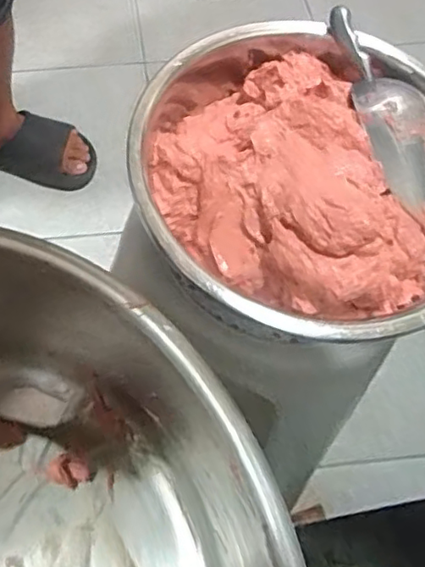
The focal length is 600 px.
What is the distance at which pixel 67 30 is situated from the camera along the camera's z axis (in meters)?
1.192

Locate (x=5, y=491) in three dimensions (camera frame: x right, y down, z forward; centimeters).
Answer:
(-20.5, 19.7, 61.8)

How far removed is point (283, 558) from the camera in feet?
1.167

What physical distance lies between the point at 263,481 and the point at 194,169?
24.2cm

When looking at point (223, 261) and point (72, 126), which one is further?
point (72, 126)

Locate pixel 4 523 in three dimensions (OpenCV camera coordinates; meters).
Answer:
(-0.202, 0.221, 0.610)

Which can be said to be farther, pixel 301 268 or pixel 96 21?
pixel 96 21

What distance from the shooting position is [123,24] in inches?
49.03

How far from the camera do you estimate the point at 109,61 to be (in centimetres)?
119.2

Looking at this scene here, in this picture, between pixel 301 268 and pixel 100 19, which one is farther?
pixel 100 19

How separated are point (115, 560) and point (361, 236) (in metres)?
0.383

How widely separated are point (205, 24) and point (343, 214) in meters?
0.989

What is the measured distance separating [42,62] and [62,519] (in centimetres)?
87.2

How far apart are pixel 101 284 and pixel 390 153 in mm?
262

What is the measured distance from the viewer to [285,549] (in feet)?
1.169

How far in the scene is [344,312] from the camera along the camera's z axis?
494 mm

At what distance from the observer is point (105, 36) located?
1.219m

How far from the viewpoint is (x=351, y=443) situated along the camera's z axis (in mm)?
1012

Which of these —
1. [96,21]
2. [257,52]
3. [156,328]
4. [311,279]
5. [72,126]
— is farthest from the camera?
[96,21]

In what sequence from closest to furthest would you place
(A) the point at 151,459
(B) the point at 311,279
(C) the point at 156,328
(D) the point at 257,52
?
(C) the point at 156,328 < (B) the point at 311,279 < (D) the point at 257,52 < (A) the point at 151,459

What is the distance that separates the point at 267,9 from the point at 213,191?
1013mm

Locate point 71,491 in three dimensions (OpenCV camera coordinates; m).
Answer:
(-0.141, 0.193, 0.623)

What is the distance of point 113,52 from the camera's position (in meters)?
1.207
